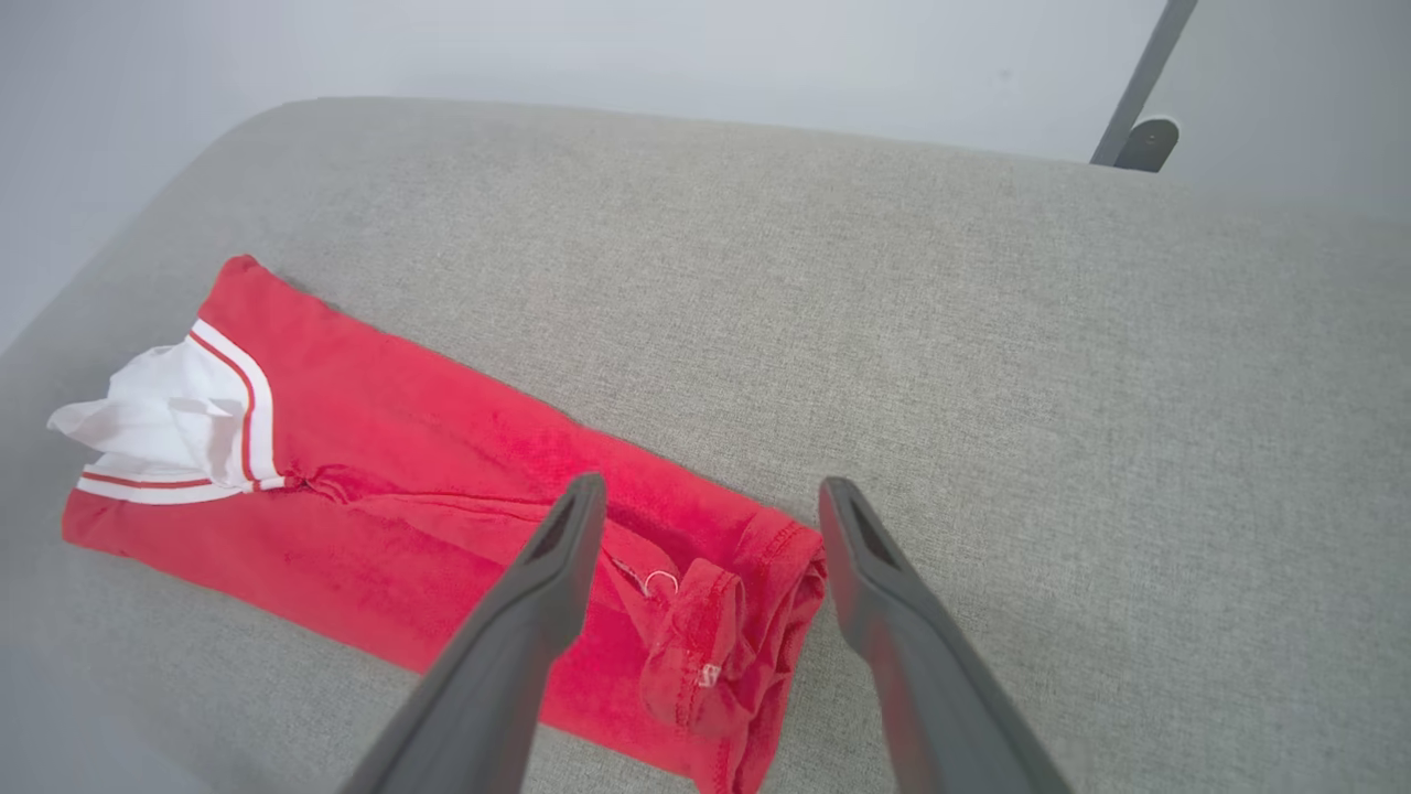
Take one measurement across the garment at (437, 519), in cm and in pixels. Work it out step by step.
Real size ≈ 14.0 cm
Opposite edges: (384, 657), (493, 380)
Apparent size = sqrt((493 - 384)^2 + (657 - 380)^2) = 298 px
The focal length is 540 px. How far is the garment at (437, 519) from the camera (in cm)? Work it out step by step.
Depth = focal length * real size / apparent size = 540 * 14.0 / 298 = 25.4 cm
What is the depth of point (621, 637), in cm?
22.0
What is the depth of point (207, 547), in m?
0.28
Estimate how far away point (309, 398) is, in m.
0.29
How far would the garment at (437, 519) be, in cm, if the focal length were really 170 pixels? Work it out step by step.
Depth = focal length * real size / apparent size = 170 * 14.0 / 298 = 8.0 cm
